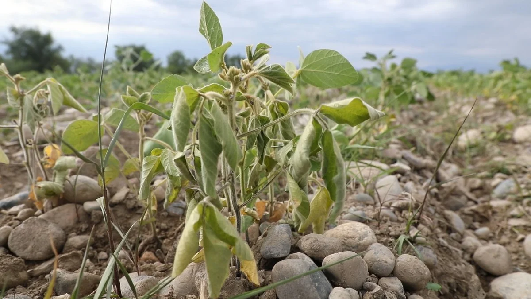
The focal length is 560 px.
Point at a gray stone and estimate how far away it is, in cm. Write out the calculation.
Pixel: (36, 239)
Opposite edges: (7, 243), (66, 235)
Apparent span = √((66 - 7)² + (243 - 235)²) = 60 px
Actual span ≈ 8.1 cm
Distance = focal length · actual span / apparent span = 560 · 8.1 / 60 = 75.6 cm
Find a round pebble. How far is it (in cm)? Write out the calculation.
Pixel: (411, 272)
Opposite edges: (396, 258), (425, 285)
Apparent span = √((425 - 396)² + (285 - 258)²) = 40 px
Actual span ≈ 4.8 cm
Distance = focal length · actual span / apparent span = 560 · 4.8 / 40 = 67.2 cm
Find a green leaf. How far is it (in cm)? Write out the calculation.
Pixel: (334, 173)
Opposite edges: (328, 130), (335, 220)
Apparent span = √((335 - 328)² + (220 - 130)²) = 90 px
Actual span ≈ 8.8 cm
Distance = focal length · actual span / apparent span = 560 · 8.8 / 90 = 54.8 cm
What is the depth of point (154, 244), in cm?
78.4
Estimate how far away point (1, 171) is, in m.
1.086
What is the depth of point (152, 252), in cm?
76.8
